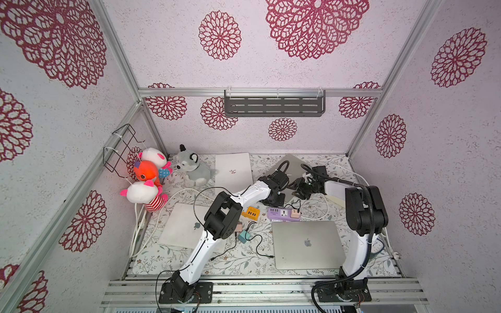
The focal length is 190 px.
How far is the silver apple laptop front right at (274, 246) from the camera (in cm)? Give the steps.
Endpoints: (271, 222), (277, 270)
Real size ≈ 21.6 cm
Size in the image = sqrt((277 - 271)^2 + (270 - 222)^2) = 48 px
Distance from the camera = focal length * real size / size in the image = 190 * 21.6 / 48 = 85.5 cm
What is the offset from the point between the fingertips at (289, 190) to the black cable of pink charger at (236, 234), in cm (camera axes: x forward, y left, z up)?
-13.1, 27.6, -19.5
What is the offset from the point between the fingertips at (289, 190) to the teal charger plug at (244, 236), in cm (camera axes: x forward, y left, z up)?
-16.6, 23.6, -19.4
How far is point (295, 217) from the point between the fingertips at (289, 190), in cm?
16.1
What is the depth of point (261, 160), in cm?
120.8
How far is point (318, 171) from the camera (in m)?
0.859
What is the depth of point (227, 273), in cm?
80.3
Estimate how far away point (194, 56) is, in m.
0.834
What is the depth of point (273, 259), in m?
0.833
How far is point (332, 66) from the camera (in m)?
0.869
